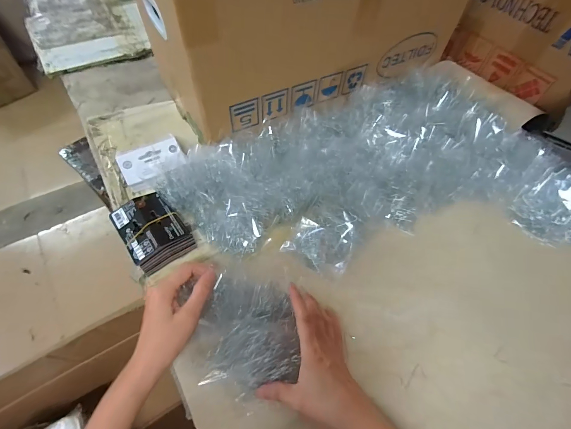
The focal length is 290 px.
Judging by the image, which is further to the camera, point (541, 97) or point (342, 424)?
point (541, 97)

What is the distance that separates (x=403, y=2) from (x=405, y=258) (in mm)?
436

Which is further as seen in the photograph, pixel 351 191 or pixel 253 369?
pixel 351 191

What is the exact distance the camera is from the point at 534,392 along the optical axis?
13.83 inches

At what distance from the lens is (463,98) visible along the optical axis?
584mm

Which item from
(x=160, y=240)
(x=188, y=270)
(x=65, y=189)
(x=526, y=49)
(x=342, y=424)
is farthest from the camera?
(x=65, y=189)

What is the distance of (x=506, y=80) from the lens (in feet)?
2.118

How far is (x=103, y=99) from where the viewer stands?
62.2cm

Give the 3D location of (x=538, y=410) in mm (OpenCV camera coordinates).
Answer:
(301, 233, 342)

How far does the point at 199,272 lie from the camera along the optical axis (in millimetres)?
340

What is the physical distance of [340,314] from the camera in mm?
389

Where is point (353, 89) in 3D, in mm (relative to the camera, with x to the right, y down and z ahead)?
(138, -254, 586)

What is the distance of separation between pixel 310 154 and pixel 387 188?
0.456 feet

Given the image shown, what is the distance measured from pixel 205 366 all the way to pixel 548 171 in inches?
24.98

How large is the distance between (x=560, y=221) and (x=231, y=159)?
1.780 ft

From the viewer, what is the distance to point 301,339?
1.034ft

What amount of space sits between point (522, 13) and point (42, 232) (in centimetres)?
169.2

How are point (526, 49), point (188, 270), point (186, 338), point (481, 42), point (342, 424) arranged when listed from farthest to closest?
point (481, 42) → point (526, 49) → point (188, 270) → point (186, 338) → point (342, 424)

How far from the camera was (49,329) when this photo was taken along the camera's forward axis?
1.014 meters

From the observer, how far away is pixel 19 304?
107.8 cm

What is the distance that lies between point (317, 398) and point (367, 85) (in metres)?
0.561

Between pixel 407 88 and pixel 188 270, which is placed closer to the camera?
pixel 188 270

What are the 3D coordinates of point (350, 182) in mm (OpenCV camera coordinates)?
(103, -51, 457)
